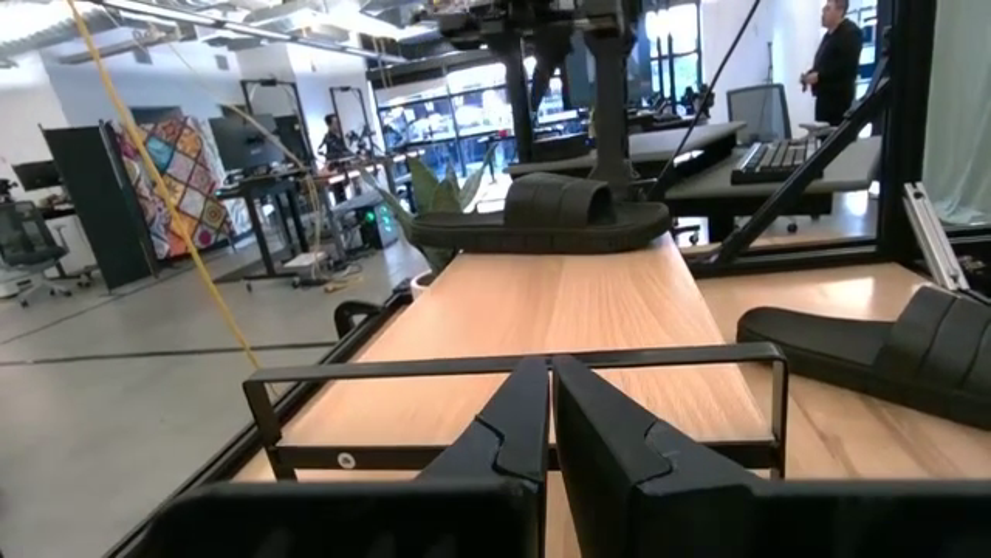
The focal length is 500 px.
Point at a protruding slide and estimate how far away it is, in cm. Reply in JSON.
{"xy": [562, 217], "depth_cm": 40.9}
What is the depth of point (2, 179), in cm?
457.4
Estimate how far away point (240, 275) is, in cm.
455.6
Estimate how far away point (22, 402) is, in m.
2.780
